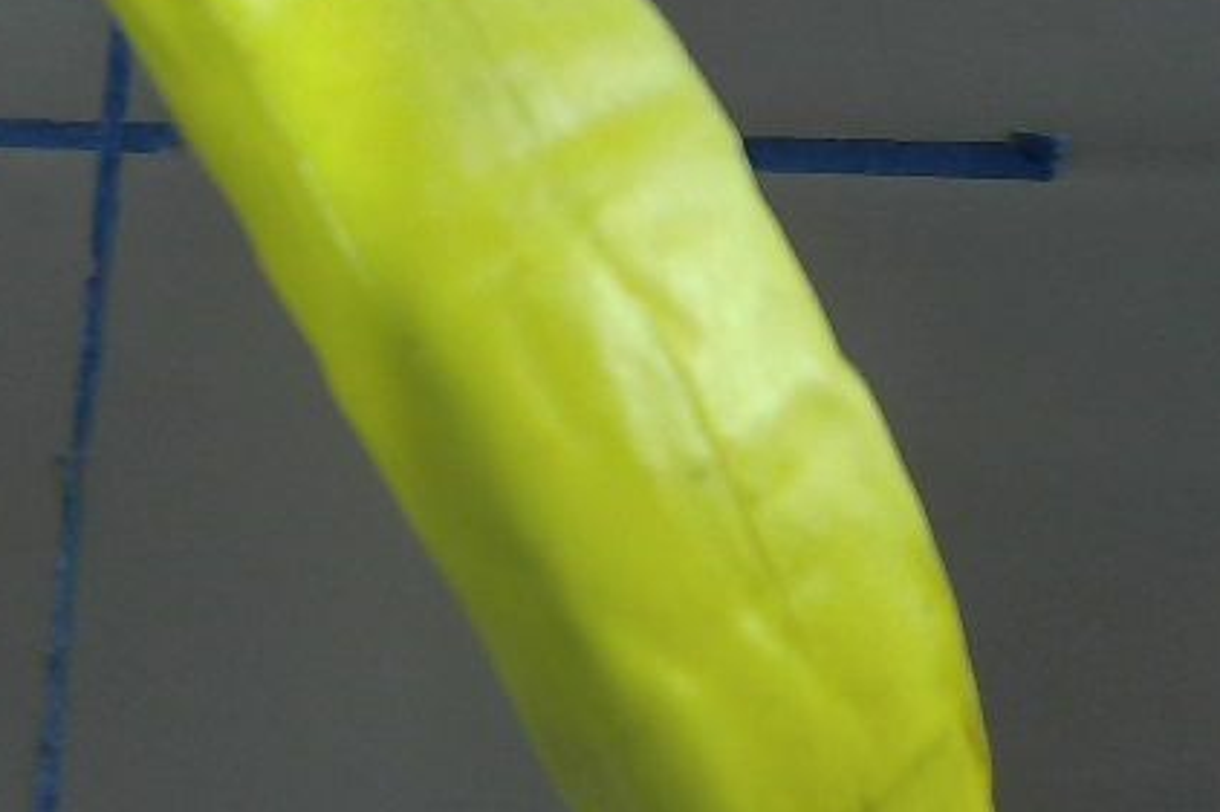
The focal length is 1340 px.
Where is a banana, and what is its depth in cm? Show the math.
Position in the image: (487, 177)
Edges: (312, 346), (731, 130)
Size in pixels = √((731 − 312)² + (346 − 130)²) = 471 px
Physical size ≈ 3.8 cm
Distance = focal length × physical size ÷ size in pixels = 1340 × 3.8 ÷ 471 = 10.8 cm
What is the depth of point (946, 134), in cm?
36.8
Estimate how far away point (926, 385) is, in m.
0.364
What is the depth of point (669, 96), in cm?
11.0
